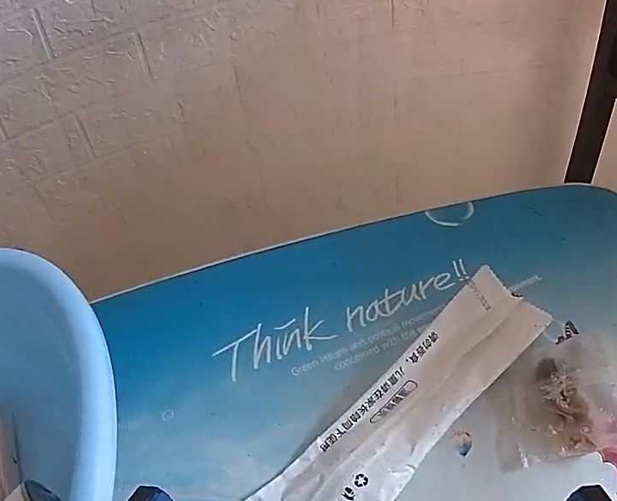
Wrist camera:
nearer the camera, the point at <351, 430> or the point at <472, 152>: the point at <351, 430>
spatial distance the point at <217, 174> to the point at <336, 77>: 19.9 centimeters
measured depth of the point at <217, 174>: 70.2 centimeters
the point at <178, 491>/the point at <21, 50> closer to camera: the point at <178, 491>
